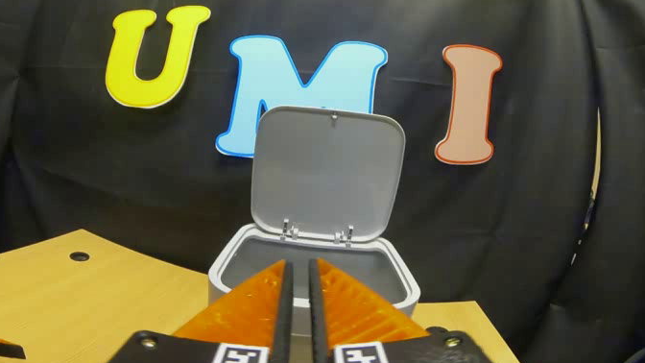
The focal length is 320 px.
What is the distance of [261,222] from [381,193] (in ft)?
0.540

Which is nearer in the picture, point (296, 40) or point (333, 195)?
point (333, 195)

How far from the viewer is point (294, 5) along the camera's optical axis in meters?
0.574

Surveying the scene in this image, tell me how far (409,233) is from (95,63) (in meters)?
0.942

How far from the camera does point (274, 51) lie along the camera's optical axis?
1.917ft

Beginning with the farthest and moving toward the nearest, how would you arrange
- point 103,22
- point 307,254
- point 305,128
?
point 103,22
point 307,254
point 305,128

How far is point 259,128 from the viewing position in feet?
1.197

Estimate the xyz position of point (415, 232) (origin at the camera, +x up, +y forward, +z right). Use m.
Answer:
(-0.136, 0.658, 0.207)

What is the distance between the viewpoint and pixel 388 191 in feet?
1.298

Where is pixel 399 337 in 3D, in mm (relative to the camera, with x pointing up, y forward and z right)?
(-61, 89, 27)

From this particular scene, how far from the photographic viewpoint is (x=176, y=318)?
1.608 ft

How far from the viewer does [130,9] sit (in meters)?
0.579

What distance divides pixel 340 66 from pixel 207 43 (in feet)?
1.045

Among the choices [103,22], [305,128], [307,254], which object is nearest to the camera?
[305,128]

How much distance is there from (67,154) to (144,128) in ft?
1.028

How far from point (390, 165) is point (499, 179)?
15.87 inches

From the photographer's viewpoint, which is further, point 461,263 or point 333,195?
point 461,263

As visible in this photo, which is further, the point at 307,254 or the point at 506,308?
the point at 506,308

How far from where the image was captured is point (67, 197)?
0.687m

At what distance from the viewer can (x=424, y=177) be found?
63.1 cm

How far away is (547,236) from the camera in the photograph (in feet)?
1.981

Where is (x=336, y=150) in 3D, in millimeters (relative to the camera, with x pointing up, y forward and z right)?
(43, 376, 17)

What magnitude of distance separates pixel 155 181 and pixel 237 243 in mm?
446
